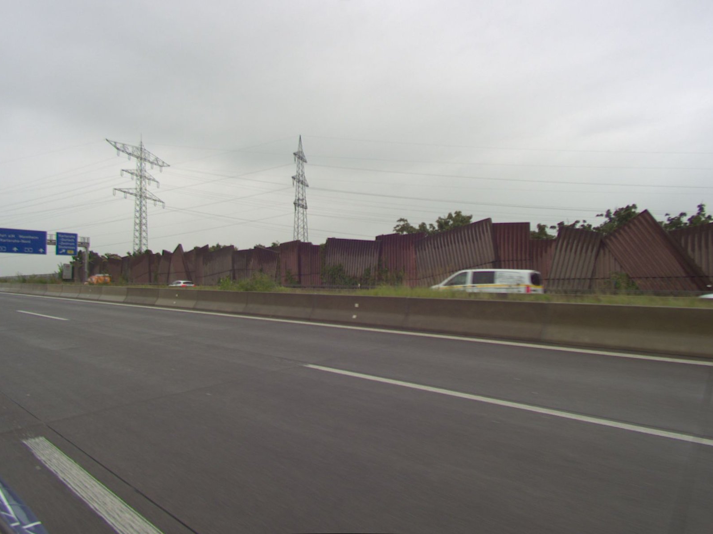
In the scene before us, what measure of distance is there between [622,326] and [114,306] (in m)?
21.9

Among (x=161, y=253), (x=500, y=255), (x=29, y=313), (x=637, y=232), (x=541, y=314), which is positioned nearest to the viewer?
(x=541, y=314)

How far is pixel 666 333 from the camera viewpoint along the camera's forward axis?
8046 mm

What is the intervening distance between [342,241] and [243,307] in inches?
1028

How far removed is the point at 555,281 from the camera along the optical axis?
57.4ft

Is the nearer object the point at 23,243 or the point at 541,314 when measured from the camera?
the point at 541,314

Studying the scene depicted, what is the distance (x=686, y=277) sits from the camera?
81.9 ft

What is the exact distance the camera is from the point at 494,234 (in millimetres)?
32263

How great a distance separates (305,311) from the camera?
1414cm

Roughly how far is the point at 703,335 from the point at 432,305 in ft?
17.5

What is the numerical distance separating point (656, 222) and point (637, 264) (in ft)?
8.39

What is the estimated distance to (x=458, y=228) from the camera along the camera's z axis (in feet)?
128

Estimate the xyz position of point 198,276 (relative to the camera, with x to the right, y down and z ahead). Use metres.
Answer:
(-20.93, 1.25, 58.60)

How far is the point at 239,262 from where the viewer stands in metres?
53.1

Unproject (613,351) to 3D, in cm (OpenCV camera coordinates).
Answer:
(478, 153, 836)

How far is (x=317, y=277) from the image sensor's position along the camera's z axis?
4428 centimetres

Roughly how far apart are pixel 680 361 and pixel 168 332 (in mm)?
11132

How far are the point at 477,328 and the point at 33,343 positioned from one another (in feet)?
33.2

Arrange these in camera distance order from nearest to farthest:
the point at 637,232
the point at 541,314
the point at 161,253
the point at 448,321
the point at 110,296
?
the point at 541,314 < the point at 448,321 < the point at 110,296 < the point at 637,232 < the point at 161,253

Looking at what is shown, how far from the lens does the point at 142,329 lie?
40.4 ft

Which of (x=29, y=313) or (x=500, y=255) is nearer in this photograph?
(x=29, y=313)

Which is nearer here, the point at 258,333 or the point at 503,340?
the point at 503,340

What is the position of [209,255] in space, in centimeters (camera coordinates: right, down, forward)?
(-1892, -146, 5681)
